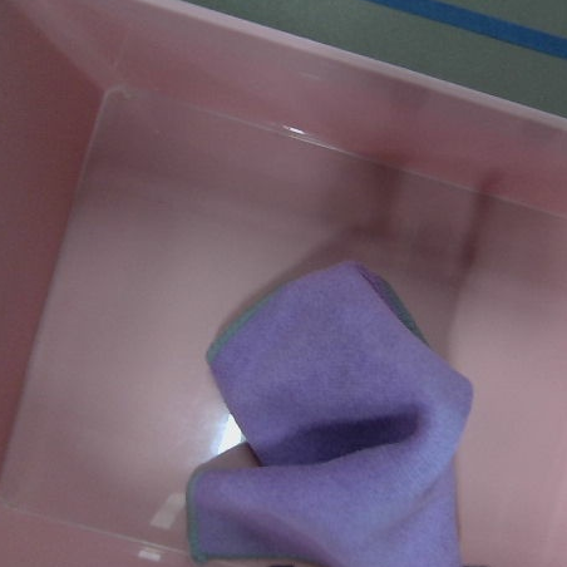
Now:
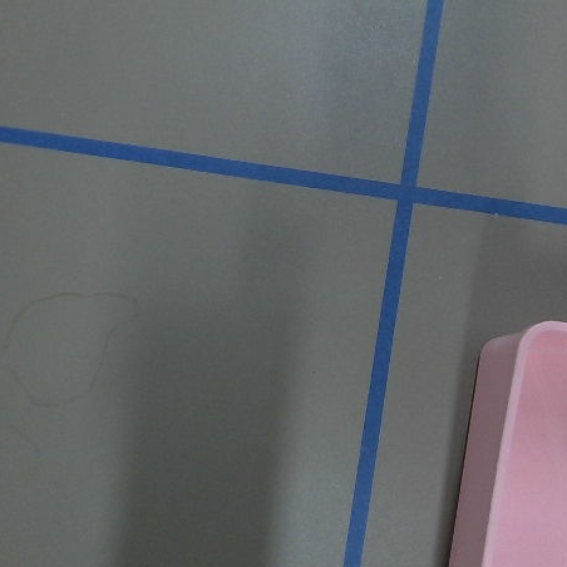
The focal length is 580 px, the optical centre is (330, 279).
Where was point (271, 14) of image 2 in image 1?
out of view
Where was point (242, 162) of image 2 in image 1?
out of view
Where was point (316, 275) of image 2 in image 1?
out of view
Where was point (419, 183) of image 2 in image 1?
out of view
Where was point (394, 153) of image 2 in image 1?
out of view
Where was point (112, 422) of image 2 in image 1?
out of view
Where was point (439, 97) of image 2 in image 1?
out of view
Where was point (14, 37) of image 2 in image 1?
out of view
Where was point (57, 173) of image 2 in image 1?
out of view
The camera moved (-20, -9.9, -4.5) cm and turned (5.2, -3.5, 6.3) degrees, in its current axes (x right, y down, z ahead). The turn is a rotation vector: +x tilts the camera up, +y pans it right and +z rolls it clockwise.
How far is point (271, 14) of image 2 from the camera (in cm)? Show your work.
In image 1: out of view, so can't triangulate
Estimated depth ≈ 37.2 cm
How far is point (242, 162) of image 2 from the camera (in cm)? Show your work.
In image 1: out of view, so can't triangulate
Estimated depth ≈ 36.6 cm
